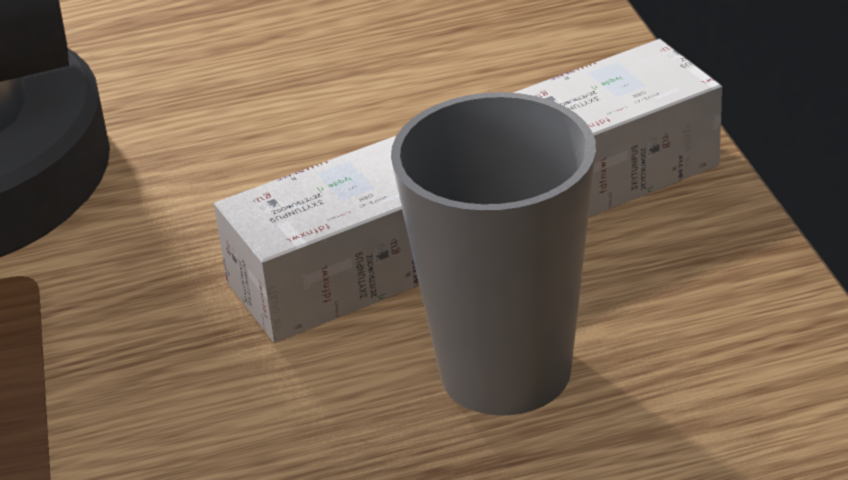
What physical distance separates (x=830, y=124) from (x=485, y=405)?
141.5 centimetres

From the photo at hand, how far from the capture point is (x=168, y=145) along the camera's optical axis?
0.791 m

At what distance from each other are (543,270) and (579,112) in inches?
5.15

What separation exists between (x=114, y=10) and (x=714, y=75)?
128.5 cm

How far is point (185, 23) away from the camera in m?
0.868

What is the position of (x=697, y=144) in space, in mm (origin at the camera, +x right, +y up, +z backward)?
(106, 37, -740)

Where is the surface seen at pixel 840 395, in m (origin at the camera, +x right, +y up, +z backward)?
(0.140, -0.052, -0.644)

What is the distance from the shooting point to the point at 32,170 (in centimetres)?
72.6

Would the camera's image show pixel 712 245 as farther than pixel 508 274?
Yes

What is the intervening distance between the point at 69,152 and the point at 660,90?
229 mm

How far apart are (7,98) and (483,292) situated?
9.29 inches

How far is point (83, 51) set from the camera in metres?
0.855

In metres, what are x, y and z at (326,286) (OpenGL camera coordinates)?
(-0.035, -0.017, -0.683)

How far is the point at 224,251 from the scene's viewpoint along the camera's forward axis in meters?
0.702

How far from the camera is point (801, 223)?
73.31 inches

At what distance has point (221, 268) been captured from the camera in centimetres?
72.3

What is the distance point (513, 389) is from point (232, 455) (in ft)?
0.318

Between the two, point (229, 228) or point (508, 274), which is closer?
point (508, 274)

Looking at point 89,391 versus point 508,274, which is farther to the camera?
point 89,391

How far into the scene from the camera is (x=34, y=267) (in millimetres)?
731

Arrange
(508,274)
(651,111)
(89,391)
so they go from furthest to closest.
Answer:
(651,111) > (89,391) > (508,274)

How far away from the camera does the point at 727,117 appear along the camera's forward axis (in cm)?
201.4

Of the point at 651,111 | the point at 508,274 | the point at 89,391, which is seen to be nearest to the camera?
the point at 508,274
